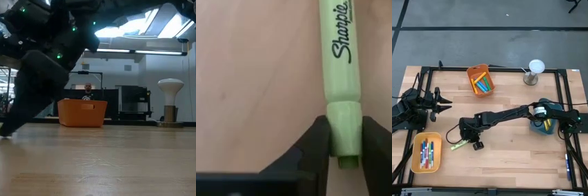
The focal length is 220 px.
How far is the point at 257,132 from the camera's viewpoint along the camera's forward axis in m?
0.118

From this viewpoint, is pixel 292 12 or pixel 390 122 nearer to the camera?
pixel 390 122

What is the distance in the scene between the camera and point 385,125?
104 mm

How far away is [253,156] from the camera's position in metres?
0.116

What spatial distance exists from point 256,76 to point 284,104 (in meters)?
0.023

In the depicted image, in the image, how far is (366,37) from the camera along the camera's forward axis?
114 mm

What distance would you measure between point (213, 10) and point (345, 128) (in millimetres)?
106

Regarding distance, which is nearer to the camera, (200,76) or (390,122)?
(390,122)

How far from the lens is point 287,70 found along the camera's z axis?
0.121 metres

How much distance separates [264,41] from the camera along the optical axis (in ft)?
0.418

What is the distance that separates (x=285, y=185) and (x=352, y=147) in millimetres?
62

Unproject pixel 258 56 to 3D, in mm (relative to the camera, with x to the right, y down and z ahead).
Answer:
(-19, -23, 126)

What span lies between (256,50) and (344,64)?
0.052m

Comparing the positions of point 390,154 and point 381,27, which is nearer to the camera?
point 390,154

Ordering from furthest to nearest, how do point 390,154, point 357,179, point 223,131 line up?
point 223,131, point 357,179, point 390,154

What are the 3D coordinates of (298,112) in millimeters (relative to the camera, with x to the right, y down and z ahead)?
(3, 7, 115)

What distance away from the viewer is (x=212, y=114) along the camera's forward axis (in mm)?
126

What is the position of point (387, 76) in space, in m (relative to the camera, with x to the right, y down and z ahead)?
(0.047, -0.011, 0.107)

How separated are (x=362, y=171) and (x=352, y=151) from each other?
19 millimetres

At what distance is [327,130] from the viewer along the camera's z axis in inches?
3.49

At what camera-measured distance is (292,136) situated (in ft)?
0.372

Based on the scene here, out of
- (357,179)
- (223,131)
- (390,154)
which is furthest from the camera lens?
(223,131)

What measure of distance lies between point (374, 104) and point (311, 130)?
3.8 centimetres
